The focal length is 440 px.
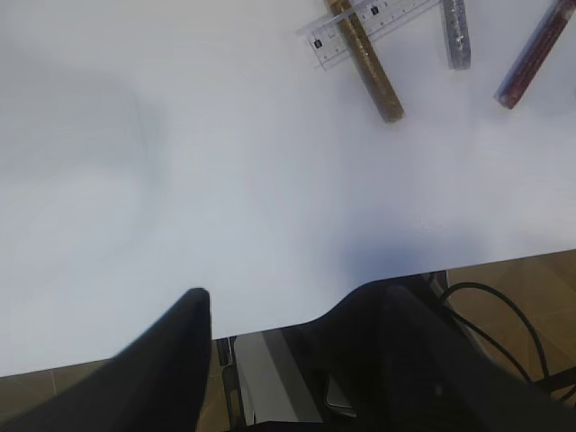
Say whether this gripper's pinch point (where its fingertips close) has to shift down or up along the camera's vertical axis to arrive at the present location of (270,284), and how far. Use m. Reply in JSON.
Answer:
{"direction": "down", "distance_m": 0.032}

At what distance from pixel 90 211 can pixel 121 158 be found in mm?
43

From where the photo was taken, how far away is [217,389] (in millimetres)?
1061

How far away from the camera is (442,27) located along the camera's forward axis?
13.83 inches

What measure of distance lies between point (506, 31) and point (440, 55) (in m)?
0.061

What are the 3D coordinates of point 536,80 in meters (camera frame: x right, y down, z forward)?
(0.206, -0.101, 0.372)

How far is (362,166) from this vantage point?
1.143 ft

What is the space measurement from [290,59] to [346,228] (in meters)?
0.135

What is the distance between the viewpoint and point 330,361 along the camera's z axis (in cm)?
67.6

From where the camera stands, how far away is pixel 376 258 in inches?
14.06

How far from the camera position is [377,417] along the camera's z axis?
58.0 cm

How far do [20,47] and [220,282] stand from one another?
21.0 centimetres

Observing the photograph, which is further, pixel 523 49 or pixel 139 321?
pixel 523 49

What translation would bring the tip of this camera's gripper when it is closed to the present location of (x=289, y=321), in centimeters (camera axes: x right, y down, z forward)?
(-0.2, 6.2, 22.6)

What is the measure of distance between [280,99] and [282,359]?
57.3 centimetres

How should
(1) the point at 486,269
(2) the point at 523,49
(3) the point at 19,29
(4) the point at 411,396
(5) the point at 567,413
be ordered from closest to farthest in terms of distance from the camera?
1. (5) the point at 567,413
2. (4) the point at 411,396
3. (3) the point at 19,29
4. (2) the point at 523,49
5. (1) the point at 486,269

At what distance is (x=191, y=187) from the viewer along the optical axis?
324 mm

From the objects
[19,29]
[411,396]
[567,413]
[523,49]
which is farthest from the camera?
[523,49]

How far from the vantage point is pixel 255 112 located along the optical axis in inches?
12.93

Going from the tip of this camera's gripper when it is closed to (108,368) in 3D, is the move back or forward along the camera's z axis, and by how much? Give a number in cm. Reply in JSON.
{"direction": "back", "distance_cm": 4.0}

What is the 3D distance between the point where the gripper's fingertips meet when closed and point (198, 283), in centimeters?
22.3

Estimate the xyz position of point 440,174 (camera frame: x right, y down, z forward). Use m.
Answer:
(0.124, -0.023, 0.362)

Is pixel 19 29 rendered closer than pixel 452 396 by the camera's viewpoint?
No

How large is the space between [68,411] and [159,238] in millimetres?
264

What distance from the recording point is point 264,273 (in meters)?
0.340

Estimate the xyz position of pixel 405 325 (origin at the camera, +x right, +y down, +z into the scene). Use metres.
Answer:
(0.025, 0.027, 0.097)
